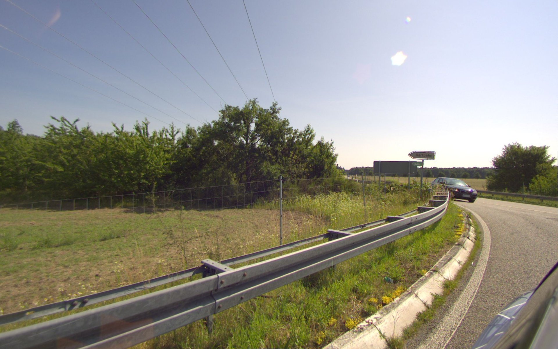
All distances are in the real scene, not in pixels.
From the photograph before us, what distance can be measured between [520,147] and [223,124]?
1631 inches

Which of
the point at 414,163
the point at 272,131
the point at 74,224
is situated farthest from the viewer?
the point at 272,131

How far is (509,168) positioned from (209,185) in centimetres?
4196

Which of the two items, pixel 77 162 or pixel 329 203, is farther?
pixel 77 162

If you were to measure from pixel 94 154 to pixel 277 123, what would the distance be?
12814 millimetres

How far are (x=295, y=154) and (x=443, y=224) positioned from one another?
59.2ft

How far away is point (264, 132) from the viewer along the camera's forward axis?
821 inches

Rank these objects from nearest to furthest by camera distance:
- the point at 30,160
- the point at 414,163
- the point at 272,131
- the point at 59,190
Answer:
the point at 414,163
the point at 272,131
the point at 30,160
the point at 59,190

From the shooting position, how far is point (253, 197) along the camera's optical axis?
65.3 ft

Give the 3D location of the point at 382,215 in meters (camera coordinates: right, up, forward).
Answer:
(3.56, -1.40, 9.56)

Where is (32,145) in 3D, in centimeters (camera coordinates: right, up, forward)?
(-1912, 191, 2276)

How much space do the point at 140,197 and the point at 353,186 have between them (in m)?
15.2

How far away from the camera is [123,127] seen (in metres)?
19.9

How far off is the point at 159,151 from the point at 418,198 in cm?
1732

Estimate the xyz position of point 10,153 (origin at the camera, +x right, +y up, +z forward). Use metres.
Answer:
(-19.77, 1.27, 21.58)

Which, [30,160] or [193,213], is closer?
[193,213]

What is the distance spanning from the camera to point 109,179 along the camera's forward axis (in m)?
19.0

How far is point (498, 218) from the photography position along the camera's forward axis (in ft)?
31.4

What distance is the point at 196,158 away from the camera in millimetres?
22695

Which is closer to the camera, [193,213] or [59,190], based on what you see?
[193,213]

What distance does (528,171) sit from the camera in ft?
124

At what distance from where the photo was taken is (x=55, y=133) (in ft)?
69.8

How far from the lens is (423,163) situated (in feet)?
50.8
